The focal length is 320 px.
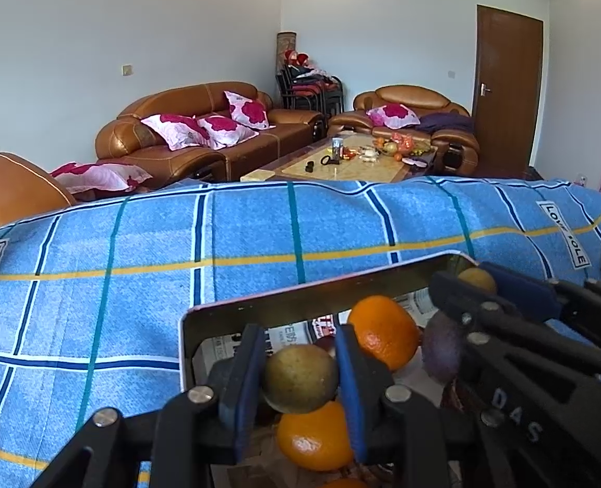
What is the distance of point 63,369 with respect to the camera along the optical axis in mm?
164

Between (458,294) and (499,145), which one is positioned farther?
(499,145)

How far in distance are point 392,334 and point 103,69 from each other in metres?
2.65

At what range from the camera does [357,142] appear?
2013 mm

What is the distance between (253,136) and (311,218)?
2.43 meters

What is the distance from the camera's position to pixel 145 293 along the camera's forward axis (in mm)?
217

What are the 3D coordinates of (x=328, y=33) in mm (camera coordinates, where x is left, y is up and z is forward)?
(-369, 2784, 3537)

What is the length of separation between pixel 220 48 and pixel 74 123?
1.82 m

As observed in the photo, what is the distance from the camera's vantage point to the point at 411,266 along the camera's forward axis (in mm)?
213

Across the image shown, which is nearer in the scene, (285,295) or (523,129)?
(285,295)

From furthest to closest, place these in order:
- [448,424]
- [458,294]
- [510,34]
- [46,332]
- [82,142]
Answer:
[510,34], [82,142], [46,332], [458,294], [448,424]

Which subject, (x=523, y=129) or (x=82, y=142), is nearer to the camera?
(x=82, y=142)

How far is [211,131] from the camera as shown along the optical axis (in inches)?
86.47

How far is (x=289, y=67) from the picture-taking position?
346.7 cm

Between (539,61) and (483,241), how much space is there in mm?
4265

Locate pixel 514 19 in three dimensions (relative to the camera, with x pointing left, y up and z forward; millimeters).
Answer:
(-2603, 2772, 2486)

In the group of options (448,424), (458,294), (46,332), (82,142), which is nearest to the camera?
(448,424)

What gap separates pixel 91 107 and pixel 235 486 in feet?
8.40

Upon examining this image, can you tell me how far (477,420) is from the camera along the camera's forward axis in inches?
2.46

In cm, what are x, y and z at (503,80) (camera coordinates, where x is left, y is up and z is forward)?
(-248.1, 202.3, 294.9)

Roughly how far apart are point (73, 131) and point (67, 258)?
2256 mm

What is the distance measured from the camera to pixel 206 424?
0.07m

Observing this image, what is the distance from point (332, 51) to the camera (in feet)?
11.92
